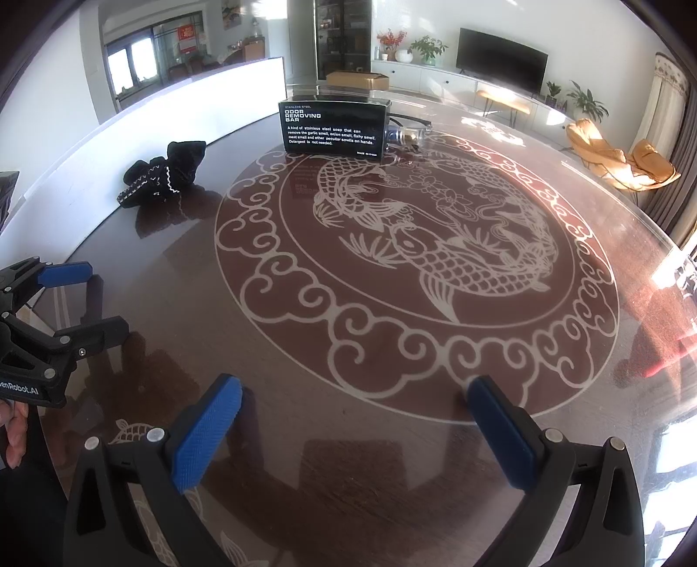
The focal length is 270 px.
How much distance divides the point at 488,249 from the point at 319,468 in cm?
16.4

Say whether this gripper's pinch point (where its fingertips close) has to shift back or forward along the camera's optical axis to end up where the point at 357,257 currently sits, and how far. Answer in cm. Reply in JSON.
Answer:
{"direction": "forward", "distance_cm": 2.9}

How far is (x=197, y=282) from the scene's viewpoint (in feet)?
0.49

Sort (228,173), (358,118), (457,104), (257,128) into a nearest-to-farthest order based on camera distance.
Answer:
(358,118), (228,173), (257,128), (457,104)

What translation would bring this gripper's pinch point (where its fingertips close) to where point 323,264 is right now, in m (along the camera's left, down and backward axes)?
(0.019, -0.057, -0.025)

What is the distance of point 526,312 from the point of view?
136 millimetres

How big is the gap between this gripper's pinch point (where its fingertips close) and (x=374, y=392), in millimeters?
19

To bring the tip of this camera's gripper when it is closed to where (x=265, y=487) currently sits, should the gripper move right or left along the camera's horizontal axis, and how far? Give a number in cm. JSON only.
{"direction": "left", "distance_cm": 3.7}

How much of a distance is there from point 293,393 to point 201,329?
0.06 meters

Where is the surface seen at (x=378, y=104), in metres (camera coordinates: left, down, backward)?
(-0.022, -0.173, -0.192)

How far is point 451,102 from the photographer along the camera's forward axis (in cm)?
198.8

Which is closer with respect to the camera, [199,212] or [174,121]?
[199,212]

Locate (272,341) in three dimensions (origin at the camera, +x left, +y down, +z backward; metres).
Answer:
(0.040, 0.021, -0.127)

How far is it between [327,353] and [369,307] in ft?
0.11

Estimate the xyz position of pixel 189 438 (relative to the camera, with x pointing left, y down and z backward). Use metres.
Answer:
(0.050, 0.043, -0.063)

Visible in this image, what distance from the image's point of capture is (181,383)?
0.11 meters

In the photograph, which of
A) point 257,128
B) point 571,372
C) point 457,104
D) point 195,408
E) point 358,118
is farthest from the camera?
point 457,104

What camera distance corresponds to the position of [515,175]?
0.23 m

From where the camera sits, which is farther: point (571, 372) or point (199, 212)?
point (199, 212)

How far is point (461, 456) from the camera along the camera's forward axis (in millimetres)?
95

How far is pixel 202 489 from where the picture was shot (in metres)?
0.08

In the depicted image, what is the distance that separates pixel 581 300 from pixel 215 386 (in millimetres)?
226

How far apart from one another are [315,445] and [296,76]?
13.046 feet

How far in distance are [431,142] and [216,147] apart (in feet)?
0.89

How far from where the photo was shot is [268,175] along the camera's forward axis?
0.22 metres

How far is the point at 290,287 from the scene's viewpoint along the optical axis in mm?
145
